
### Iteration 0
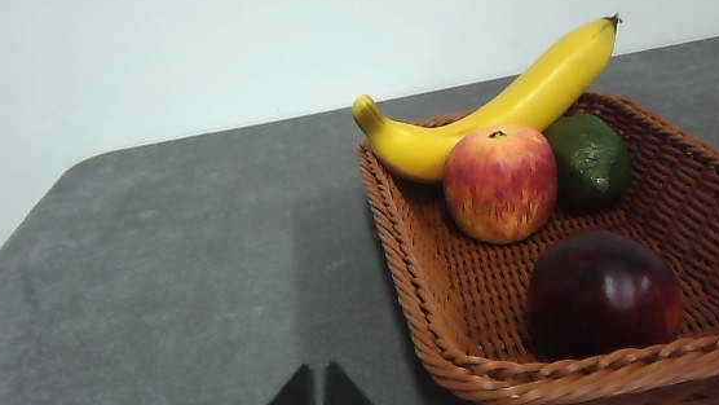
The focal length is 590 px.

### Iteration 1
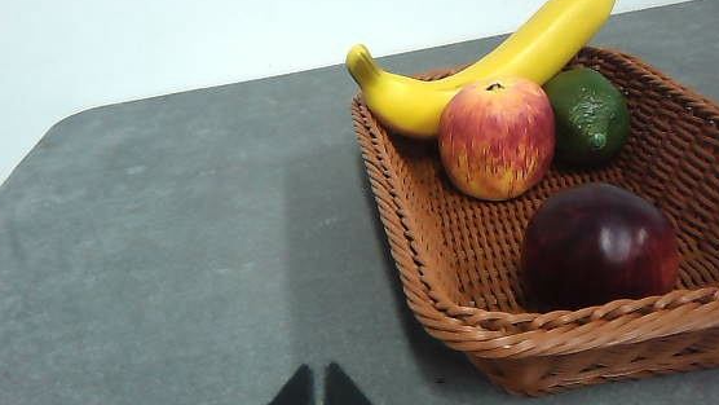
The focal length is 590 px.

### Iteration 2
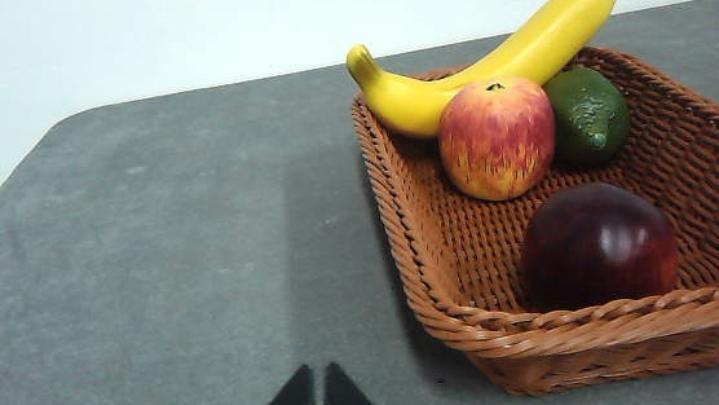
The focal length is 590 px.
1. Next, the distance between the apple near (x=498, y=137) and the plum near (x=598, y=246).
0.115 metres
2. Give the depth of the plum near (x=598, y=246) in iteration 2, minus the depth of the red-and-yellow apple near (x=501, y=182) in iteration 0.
-0.104 metres
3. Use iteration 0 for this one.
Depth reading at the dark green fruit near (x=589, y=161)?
0.368 metres
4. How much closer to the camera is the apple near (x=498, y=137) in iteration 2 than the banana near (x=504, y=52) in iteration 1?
0.067 metres
